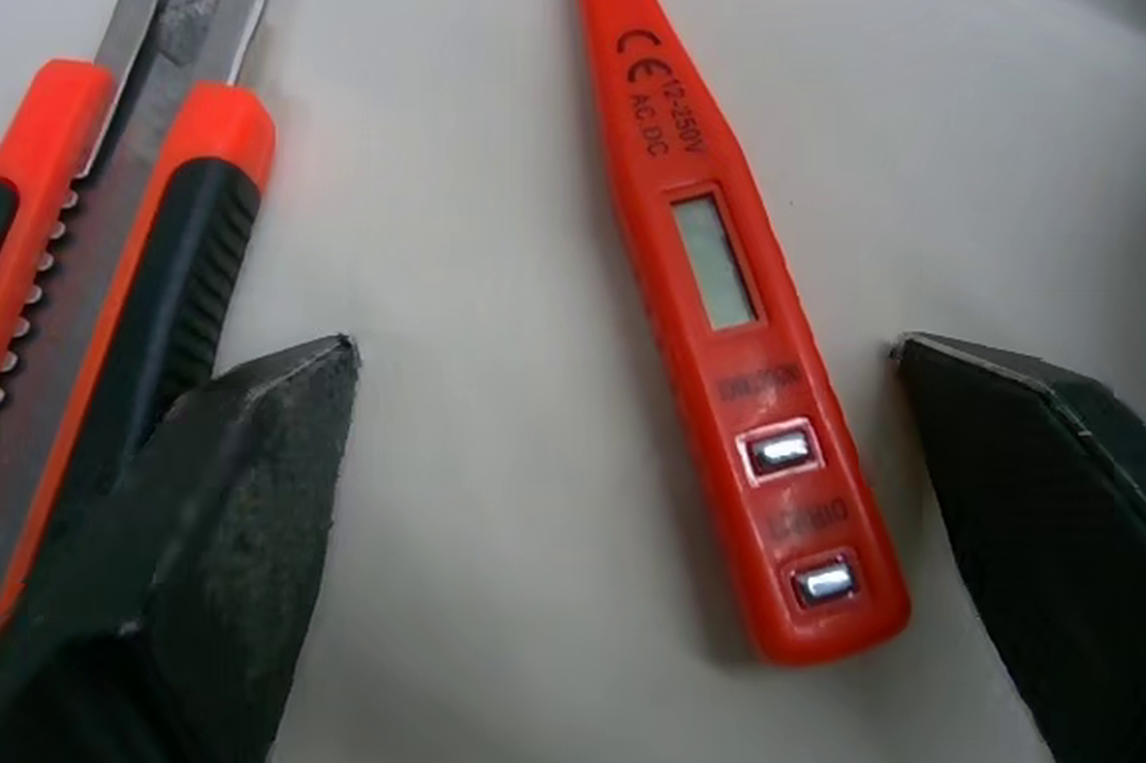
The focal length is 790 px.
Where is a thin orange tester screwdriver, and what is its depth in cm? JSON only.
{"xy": [823, 596], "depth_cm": 8.0}
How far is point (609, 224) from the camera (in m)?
0.104
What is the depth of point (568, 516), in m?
0.092
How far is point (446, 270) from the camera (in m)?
0.104
